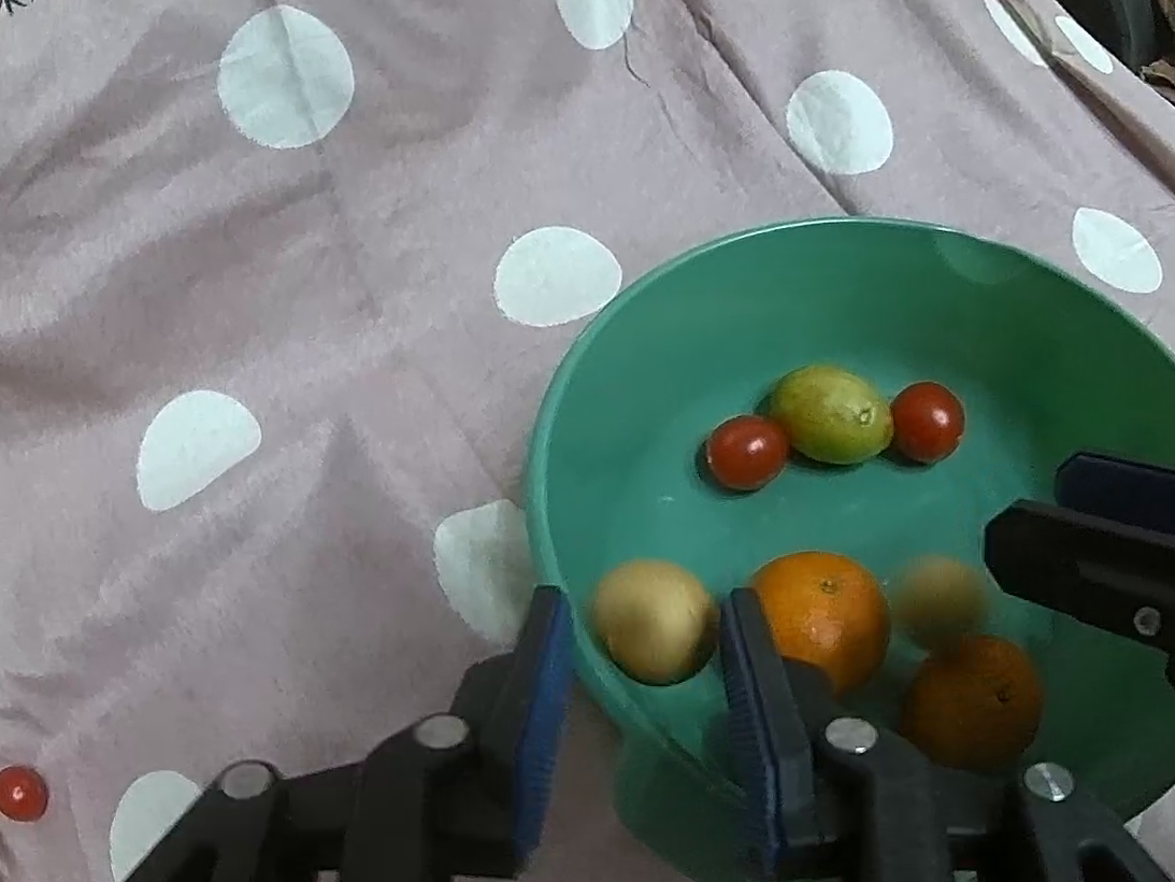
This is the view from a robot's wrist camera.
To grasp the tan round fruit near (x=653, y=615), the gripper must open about 0.9 in.
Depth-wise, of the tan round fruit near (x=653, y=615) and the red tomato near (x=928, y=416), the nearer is the tan round fruit.
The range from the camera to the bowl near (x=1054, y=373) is 8.5 in.
